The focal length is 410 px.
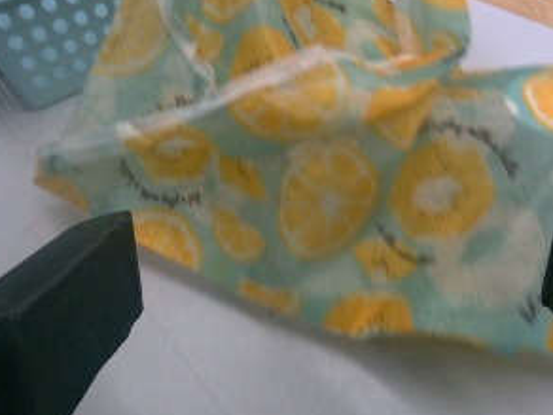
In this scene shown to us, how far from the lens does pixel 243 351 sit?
19.7 cm

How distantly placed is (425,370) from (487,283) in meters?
0.05

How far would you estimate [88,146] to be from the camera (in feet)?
0.67

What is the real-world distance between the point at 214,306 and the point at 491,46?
0.30 metres

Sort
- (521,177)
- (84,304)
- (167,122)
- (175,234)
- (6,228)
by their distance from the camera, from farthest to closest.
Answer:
(6,228) → (175,234) → (167,122) → (521,177) → (84,304)

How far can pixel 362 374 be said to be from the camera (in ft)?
0.61

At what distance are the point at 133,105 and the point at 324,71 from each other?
0.322 ft

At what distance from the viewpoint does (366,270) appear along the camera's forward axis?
0.18m

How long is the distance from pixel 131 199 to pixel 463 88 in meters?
0.17

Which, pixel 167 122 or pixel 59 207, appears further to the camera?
pixel 59 207

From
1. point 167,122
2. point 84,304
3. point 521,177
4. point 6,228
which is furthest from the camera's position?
point 6,228

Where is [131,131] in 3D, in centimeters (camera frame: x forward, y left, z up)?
(19.3, 6.6, 3.5)

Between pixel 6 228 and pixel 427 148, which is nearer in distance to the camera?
pixel 427 148

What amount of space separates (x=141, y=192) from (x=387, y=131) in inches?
4.96

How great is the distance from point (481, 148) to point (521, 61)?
196 mm

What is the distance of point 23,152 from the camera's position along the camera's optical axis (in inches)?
11.55

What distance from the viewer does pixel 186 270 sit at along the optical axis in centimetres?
22.5

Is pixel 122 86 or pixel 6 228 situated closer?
pixel 122 86

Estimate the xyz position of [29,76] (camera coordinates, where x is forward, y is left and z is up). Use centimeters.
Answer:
(29.6, 17.3, 9.2)

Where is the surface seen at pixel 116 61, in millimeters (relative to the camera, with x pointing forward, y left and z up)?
(207, 79, 72)

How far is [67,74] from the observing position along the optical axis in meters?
0.31

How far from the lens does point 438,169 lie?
0.590 feet

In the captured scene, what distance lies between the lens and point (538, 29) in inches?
13.11
